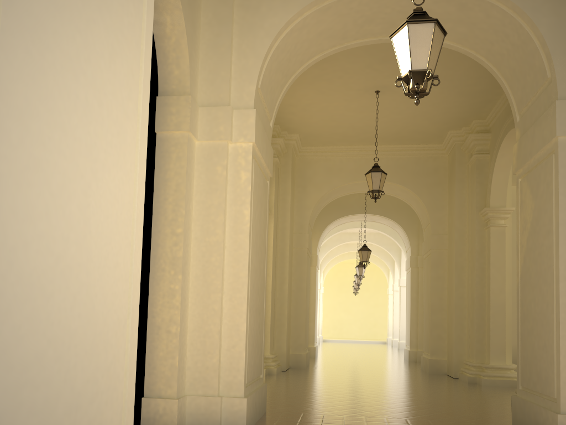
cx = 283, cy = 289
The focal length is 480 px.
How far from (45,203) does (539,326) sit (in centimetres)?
589

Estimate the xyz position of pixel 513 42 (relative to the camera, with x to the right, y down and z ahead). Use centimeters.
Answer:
(299, -320, 627)

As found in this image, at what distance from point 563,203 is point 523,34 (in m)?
2.25

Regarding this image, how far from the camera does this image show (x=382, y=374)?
13.3 metres

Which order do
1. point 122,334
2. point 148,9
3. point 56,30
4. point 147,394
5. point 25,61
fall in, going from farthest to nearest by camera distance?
point 147,394 > point 148,9 > point 122,334 > point 56,30 > point 25,61

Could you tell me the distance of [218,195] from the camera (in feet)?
19.6

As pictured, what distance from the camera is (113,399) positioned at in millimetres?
2571

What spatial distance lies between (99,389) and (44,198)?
38.8 inches

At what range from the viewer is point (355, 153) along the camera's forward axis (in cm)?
1437

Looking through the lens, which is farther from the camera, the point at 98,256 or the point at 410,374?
the point at 410,374

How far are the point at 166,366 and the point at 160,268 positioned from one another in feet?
3.78

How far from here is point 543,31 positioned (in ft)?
18.7

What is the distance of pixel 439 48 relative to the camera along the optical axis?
427 cm

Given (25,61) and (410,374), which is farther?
(410,374)

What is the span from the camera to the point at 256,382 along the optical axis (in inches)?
264

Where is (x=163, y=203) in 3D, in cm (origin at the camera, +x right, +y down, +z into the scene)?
(-141, -102, 575)

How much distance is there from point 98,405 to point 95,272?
0.66 metres

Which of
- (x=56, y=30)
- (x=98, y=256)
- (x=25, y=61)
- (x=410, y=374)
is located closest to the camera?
(x=25, y=61)

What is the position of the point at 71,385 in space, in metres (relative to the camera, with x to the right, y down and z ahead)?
(-0.95, 0.43, 2.17)

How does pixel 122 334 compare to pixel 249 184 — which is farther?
pixel 249 184

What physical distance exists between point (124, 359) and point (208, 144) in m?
4.02

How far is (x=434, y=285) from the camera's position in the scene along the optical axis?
1392 centimetres

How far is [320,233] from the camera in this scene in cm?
1900
